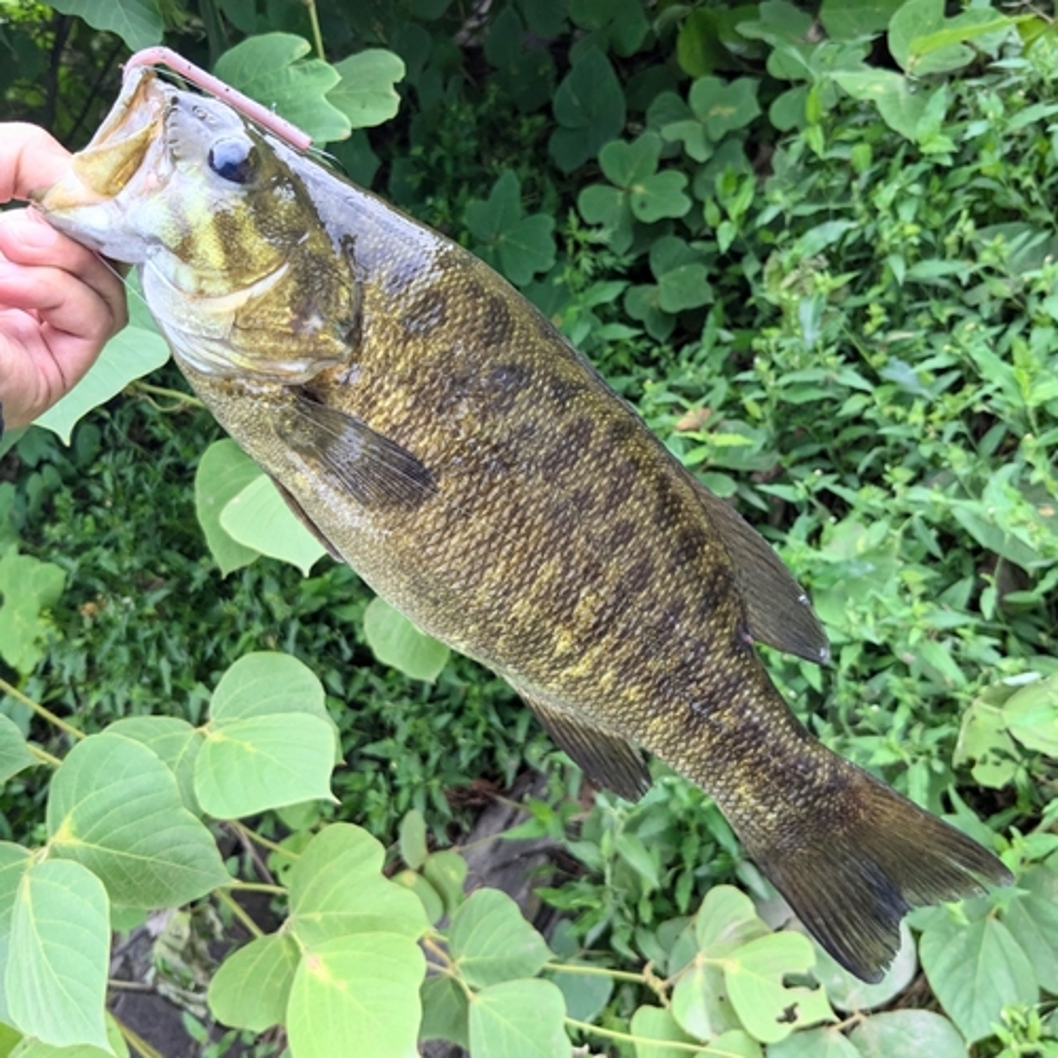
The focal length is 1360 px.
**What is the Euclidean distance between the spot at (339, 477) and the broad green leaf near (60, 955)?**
28.3 cm

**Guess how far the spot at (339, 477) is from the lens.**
73.0 cm

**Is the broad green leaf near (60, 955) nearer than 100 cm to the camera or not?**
Yes

